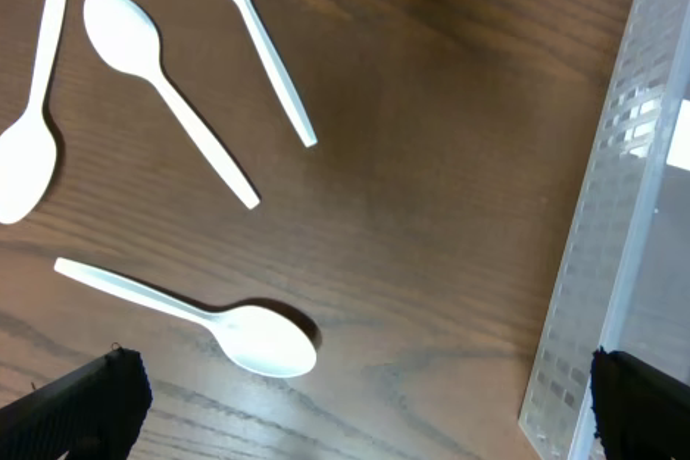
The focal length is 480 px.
Prompt: How far forward, along the gripper's axis, is the white plastic spoon @ (22, 160) from the tips of the jaws? Measure in centimetres.
Response: 19.4 cm

Prompt: How far do I shift left or right to line up with the white plastic spoon @ (22, 160)? Measure in centimetres.
Response: left by 20.3 cm

